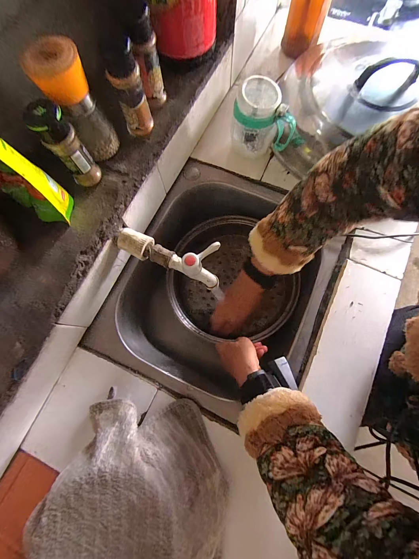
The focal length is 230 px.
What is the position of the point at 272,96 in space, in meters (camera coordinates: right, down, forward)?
(0.104, -0.301, 0.382)

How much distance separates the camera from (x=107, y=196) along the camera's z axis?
35.4cm

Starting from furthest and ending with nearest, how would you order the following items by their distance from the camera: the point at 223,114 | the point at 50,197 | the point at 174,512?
the point at 223,114 > the point at 50,197 > the point at 174,512

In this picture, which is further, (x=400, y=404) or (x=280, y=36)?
(x=280, y=36)

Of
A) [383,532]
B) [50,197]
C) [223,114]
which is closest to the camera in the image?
[383,532]

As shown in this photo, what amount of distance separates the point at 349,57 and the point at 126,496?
2.606 ft

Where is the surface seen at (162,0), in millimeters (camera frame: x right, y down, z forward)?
(-65, -386, 321)

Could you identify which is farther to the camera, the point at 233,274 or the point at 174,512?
the point at 233,274

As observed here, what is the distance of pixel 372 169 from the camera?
0.236 m

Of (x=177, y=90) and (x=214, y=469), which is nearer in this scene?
(x=214, y=469)

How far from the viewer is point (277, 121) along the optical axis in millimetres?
398

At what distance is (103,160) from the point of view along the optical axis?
36.3 cm

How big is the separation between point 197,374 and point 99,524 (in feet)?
0.767

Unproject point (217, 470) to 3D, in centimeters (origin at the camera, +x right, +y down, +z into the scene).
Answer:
(1.2, 26.0, 31.7)

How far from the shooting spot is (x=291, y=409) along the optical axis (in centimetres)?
27.3

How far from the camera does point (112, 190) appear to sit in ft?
1.166

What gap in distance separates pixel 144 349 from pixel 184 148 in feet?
1.251

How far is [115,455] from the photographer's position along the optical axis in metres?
0.261

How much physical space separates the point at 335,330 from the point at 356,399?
0.347ft

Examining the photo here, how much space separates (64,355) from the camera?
1.188 ft

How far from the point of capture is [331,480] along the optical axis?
220mm

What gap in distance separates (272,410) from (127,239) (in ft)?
0.999

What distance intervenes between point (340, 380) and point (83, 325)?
16.61 inches
